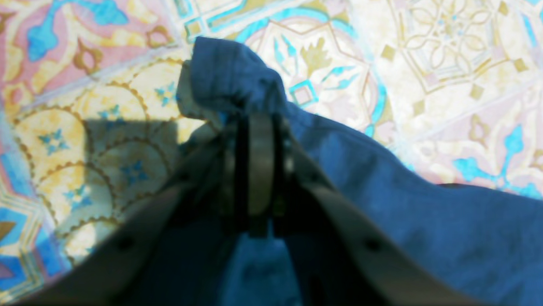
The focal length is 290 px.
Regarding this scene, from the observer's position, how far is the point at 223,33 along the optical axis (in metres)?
0.140

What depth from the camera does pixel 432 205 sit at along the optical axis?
0.506 feet

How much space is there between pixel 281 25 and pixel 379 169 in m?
0.086

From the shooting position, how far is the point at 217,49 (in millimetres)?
133

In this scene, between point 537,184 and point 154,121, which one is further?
point 537,184

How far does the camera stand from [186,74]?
13.7cm

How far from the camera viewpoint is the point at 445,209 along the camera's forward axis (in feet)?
0.512

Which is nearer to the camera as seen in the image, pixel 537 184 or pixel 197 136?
pixel 197 136

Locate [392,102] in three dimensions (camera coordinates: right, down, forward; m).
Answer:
(0.062, -0.026, 0.155)

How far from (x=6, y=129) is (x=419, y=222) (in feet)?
0.664

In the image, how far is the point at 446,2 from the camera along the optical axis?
6.32 inches

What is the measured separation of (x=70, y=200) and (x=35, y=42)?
7.4 cm

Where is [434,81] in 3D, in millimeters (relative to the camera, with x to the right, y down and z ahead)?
(86, -38, 160)

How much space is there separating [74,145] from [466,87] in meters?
0.201

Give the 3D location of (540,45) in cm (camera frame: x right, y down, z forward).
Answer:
(15.1, -6.1, 17.1)

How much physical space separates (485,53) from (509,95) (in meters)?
0.027

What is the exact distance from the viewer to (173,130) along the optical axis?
0.136 metres

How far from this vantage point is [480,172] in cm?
16.5

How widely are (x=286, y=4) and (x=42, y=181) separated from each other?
143 mm

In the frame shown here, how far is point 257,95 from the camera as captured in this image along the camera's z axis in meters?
0.129
